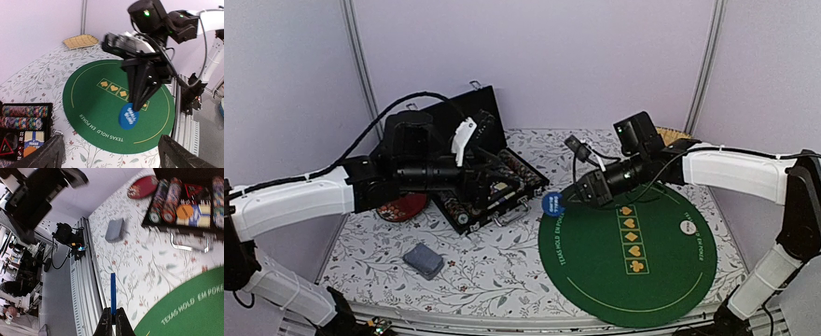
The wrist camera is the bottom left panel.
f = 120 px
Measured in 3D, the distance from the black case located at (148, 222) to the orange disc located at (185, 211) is 11 centimeters.
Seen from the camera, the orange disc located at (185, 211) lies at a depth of 26 centimeters.
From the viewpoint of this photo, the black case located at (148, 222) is 32 centimeters away.
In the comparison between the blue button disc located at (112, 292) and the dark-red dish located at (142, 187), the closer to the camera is the blue button disc.
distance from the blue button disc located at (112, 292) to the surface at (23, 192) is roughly 18 centimeters
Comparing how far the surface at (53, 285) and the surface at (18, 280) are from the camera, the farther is the surface at (18, 280).
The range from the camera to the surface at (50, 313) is 53 centimeters.
